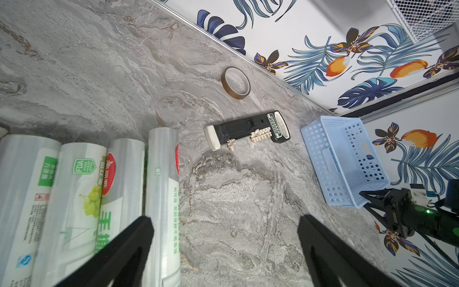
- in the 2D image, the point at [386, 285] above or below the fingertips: below
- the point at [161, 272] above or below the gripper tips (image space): below
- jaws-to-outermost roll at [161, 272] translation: left: 80 mm; down: 143 mm; forward: 43 mm
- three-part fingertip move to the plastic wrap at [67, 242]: left: 166 mm; down: 81 mm; forward: 40 mm
